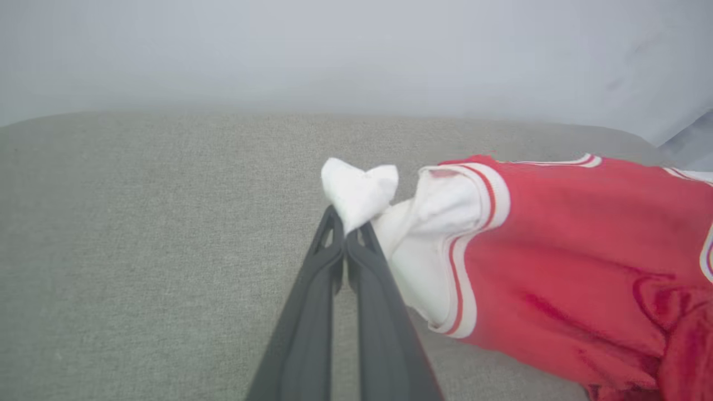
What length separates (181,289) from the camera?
20.9 centimetres

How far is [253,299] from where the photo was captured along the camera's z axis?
8.38 inches

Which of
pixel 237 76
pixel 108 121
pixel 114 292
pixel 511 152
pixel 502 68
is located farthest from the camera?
pixel 502 68

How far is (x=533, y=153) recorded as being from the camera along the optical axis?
40.1 centimetres

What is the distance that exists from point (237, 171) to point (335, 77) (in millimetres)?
292

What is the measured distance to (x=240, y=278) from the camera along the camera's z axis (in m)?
0.221

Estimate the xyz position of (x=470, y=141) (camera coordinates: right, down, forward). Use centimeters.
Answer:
(16.8, -7.4, 39.2)

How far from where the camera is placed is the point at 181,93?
47.2cm

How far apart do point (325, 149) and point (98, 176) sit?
0.761 ft

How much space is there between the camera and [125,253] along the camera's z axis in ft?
0.717

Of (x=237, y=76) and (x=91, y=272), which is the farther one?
(x=237, y=76)

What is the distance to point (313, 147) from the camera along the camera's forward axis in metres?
0.332

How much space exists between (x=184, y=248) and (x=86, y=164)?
0.158 metres

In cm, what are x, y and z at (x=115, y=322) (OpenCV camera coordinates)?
(-17.2, 9.4, 18.9)

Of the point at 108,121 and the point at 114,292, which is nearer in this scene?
the point at 114,292

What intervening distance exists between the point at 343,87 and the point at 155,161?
341 millimetres

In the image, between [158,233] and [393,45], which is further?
[393,45]

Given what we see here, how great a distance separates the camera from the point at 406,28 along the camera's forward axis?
0.447 meters

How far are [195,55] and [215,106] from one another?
9.5 cm

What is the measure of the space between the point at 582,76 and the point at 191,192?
78.7 centimetres

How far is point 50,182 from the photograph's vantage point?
0.820ft

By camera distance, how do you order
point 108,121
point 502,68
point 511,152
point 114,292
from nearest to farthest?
point 114,292 < point 108,121 < point 511,152 < point 502,68

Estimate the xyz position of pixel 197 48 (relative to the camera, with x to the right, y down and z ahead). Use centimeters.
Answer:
(-24.4, -22.4, 41.8)
